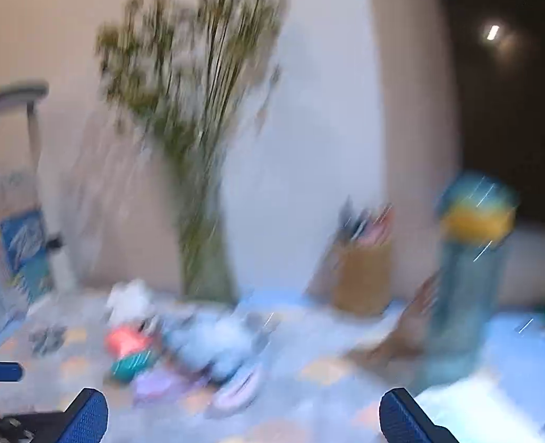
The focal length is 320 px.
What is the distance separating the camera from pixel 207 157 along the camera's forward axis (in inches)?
18.24

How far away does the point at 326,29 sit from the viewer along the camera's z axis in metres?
0.455

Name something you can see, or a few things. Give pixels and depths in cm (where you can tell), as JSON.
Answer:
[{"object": "brown pen holder", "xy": [362, 272], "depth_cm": 43.7}, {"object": "yellow band", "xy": [479, 224]}, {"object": "pale blue plush", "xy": [217, 346], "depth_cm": 32.0}]

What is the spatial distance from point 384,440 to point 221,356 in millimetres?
185

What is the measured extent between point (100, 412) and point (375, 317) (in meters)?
0.417

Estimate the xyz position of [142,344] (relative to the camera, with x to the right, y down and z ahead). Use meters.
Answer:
(-0.168, 0.154, 0.373)

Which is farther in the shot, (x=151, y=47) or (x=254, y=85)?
(x=254, y=85)

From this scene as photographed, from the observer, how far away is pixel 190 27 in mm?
373

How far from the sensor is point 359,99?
0.475 m

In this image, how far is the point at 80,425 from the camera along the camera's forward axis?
0.224 feet

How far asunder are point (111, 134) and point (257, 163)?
28.5cm

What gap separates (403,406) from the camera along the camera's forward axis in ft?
0.277

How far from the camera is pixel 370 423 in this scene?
0.809 feet

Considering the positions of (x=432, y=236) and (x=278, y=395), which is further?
(x=432, y=236)

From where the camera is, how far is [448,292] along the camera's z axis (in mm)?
254

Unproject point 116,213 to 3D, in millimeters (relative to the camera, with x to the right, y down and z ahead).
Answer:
(-300, -26, 584)

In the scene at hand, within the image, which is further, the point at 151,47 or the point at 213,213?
the point at 213,213

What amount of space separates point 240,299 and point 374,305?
0.728ft
